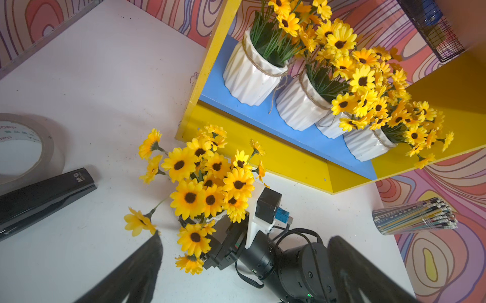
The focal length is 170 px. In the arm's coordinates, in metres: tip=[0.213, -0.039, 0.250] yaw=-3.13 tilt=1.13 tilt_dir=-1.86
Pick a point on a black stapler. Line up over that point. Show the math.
Black stapler: pixel (44, 194)
Where the gripper would land: (164, 258)
Gap right in the image ≈ -0.155 m
Gap up in the image ≈ 0.060 m
Image right, in the arm's axes = (cos(yaw), sin(yaw)) = (cos(-3.13), sin(-3.13)) = (-1.000, -0.012)
Image up, in the arm's axes = (-sin(yaw), cos(yaw)) = (0.012, -1.000)
Move = gap right · image right + gap up · image up = -0.155 · (-1.000, -0.012) + 0.060 · (0.012, -1.000) = (0.156, -0.058) m
Target = tip + move = (0.213, -0.039) + (0.156, -0.058) = (0.369, -0.097) m
Length of the move = √(0.156² + (-0.058)²) = 0.166 m
Lined up to begin with (within 0.02 m)? 0.166 ≥ 0.02, so no
